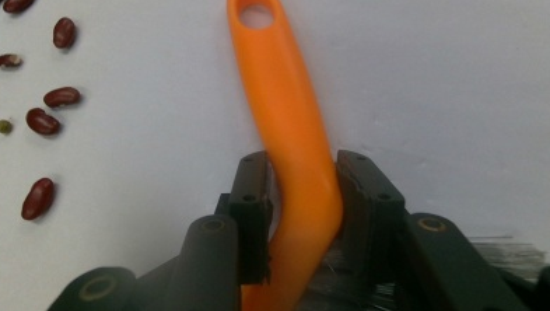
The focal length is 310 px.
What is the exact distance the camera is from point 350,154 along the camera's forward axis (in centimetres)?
9.1

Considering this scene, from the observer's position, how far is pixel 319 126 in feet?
0.294

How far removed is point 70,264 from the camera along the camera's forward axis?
0.109 metres

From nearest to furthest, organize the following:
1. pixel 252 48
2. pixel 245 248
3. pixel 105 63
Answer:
pixel 245 248
pixel 252 48
pixel 105 63

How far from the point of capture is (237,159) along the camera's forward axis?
0.115m

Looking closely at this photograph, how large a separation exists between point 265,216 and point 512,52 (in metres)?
0.117

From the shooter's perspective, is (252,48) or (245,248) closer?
(245,248)

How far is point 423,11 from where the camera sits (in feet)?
0.414

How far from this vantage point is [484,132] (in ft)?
0.355

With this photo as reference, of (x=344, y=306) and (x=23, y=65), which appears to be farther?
(x=23, y=65)

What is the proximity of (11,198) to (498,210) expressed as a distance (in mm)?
180

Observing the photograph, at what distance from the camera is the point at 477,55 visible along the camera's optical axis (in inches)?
4.63

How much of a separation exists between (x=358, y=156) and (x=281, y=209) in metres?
0.028

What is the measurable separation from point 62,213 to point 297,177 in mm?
94

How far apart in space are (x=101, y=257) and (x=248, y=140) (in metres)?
0.068

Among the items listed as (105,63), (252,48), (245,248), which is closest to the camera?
(245,248)

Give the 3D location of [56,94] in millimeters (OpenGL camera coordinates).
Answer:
(-92, 26, -128)

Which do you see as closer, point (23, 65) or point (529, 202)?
point (529, 202)

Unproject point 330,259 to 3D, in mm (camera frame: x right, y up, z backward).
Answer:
(15, -29, -83)

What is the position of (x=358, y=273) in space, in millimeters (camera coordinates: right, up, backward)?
(21, -30, -75)

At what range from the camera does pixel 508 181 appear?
4.02 inches

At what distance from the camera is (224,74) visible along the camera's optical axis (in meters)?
0.127

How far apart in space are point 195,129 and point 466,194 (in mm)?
101
